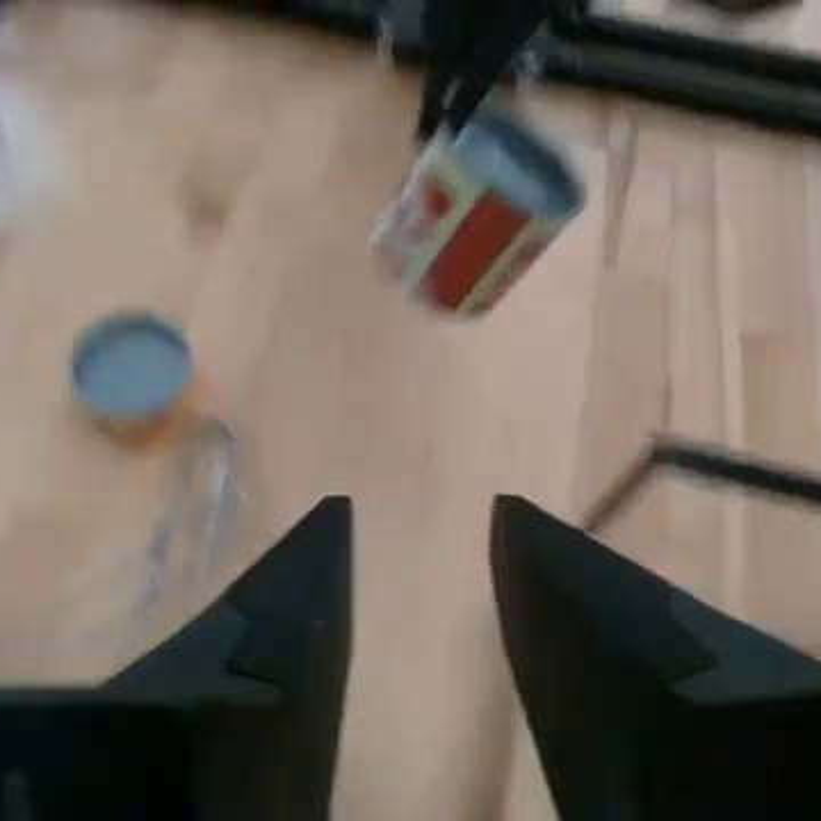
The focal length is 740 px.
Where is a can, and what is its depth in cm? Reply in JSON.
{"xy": [484, 206], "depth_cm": 25.4}
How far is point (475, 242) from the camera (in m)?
0.26
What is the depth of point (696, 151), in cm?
53.6
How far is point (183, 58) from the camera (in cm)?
55.2
